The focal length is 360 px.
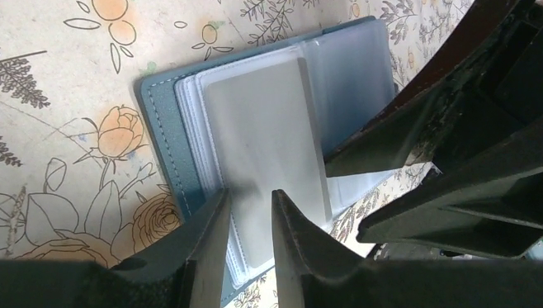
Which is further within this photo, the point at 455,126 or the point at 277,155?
the point at 455,126

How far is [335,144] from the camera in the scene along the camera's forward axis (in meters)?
0.211

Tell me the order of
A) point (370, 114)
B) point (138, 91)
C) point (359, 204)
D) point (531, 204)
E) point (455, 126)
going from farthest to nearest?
point (359, 204) → point (370, 114) → point (455, 126) → point (531, 204) → point (138, 91)

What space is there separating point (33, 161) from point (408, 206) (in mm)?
136

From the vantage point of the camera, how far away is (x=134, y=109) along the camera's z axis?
12.5 centimetres

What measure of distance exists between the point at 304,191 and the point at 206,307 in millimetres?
110

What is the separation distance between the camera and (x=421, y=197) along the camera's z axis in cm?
14.7

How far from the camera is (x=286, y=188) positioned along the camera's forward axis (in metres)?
0.180

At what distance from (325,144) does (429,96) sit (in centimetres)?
5.9

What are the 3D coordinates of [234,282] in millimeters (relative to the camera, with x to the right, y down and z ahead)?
(-17, 59, 163)

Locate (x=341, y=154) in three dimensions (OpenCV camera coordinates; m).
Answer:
(0.035, 0.000, 0.180)

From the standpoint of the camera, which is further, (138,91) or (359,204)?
(359,204)

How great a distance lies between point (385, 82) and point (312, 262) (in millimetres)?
190

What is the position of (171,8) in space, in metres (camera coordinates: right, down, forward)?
(-0.039, -0.056, 0.135)

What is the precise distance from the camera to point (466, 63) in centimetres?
16.5

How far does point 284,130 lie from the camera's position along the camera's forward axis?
17.8cm

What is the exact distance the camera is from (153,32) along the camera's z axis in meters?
0.130

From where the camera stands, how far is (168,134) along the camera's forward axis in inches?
5.28

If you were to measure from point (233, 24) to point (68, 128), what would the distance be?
8.5cm

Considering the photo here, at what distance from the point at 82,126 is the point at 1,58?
0.029m

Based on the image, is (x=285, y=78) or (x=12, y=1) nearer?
(x=12, y=1)

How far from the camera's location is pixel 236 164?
0.508 ft

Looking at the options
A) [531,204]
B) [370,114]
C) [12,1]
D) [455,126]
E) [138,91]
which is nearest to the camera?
[12,1]
